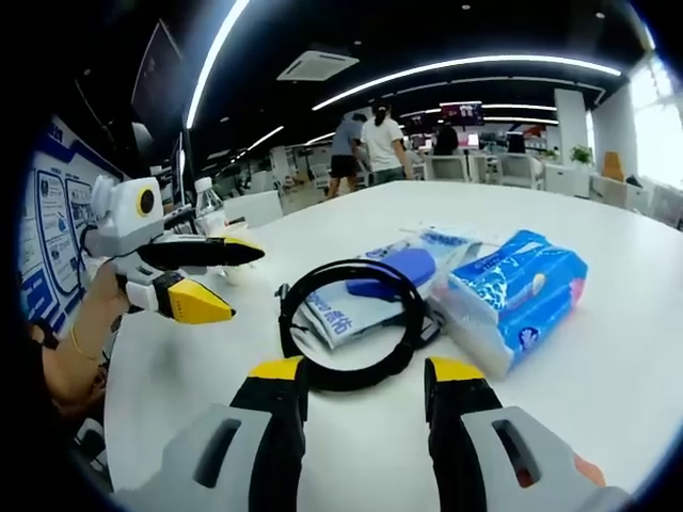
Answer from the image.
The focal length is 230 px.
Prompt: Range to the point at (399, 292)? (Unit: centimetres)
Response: 21.1cm

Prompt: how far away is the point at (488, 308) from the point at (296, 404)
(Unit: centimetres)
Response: 12.0cm

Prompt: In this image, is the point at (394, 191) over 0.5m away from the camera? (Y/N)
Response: Y

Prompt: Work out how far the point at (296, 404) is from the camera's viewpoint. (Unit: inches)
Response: 2.7in

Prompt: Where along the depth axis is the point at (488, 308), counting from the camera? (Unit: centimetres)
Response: 12.5cm

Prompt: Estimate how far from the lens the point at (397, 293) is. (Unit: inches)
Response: 8.4in

